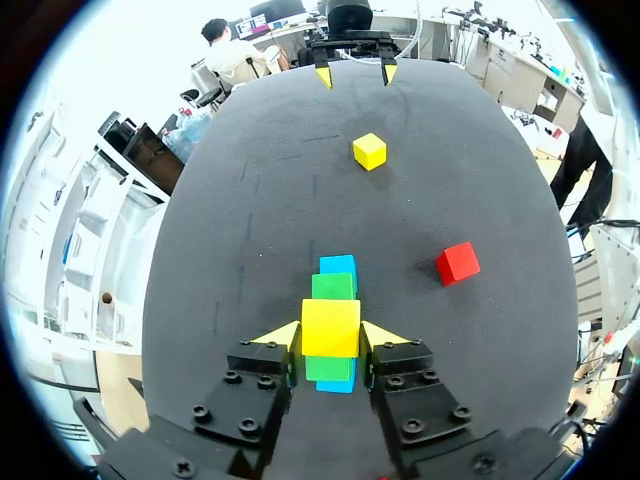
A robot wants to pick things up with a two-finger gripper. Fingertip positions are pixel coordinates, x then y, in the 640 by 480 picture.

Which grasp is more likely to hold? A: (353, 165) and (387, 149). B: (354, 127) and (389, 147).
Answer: A

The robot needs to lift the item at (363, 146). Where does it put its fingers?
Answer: [[349, 166], [388, 146]]

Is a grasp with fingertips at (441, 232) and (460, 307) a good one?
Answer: Yes

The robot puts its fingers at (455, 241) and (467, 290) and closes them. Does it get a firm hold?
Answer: Yes

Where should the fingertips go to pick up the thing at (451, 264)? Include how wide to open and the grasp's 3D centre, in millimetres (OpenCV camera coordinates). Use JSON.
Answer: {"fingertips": [[442, 247], [466, 286]], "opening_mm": 48, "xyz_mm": [124, 22, 184]}

